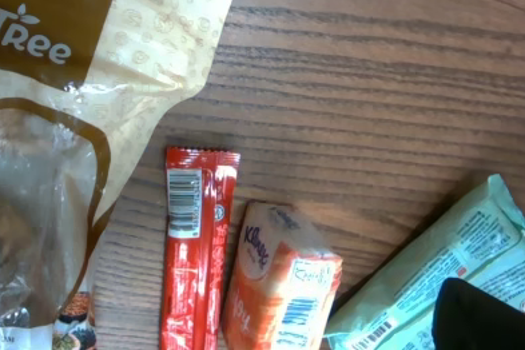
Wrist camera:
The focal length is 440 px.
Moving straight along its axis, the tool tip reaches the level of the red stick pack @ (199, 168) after 101 mm.
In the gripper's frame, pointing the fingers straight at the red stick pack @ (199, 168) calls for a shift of 1 mm left and 22 mm down.
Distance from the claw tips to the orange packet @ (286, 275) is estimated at 84 mm.
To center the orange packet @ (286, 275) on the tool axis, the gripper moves 34 mm right and 48 mm down.
